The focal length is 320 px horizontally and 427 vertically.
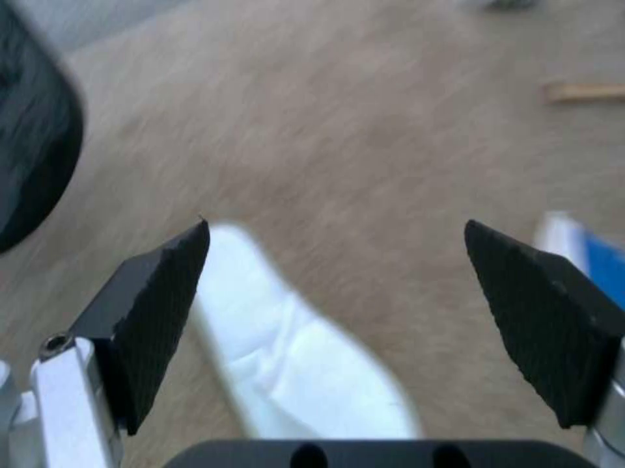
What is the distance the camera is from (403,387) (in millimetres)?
260

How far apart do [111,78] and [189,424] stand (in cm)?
45.4

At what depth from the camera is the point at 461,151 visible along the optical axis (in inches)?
15.04

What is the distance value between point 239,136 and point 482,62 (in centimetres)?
36.5

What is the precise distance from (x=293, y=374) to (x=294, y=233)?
12.4cm

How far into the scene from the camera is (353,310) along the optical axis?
0.968ft

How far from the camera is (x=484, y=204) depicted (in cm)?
34.3

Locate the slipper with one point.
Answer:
(293, 351)

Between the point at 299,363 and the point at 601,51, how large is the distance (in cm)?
55.5

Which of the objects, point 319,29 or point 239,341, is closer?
point 239,341

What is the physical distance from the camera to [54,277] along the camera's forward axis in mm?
334

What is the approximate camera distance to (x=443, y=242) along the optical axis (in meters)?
0.324

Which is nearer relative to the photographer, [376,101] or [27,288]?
[27,288]

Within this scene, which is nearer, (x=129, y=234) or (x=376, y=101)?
(x=129, y=234)

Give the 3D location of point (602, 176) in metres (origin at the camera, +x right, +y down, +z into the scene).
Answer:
(0.327, -0.047, 0.350)

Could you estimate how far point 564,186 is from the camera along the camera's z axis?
0.347m

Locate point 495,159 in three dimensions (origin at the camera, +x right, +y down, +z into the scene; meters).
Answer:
(0.217, -0.065, 0.372)

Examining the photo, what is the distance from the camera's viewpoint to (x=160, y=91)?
0.479 m
